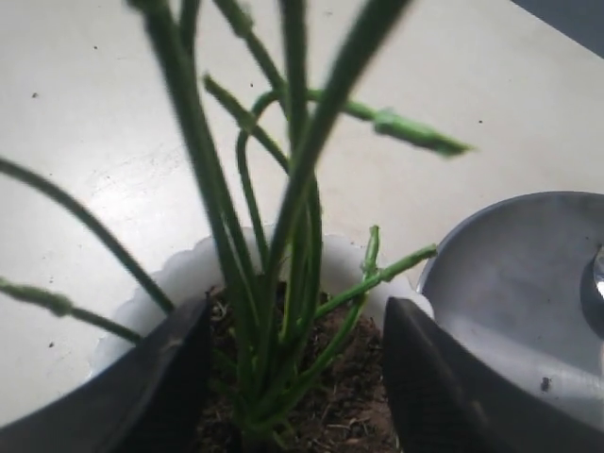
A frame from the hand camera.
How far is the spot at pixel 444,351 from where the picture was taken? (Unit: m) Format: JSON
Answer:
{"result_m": 0.09}
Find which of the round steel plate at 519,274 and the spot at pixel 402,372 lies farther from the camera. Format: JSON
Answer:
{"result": "round steel plate at 519,274"}
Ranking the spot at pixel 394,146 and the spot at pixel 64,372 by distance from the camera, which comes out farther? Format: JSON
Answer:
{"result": "spot at pixel 394,146"}
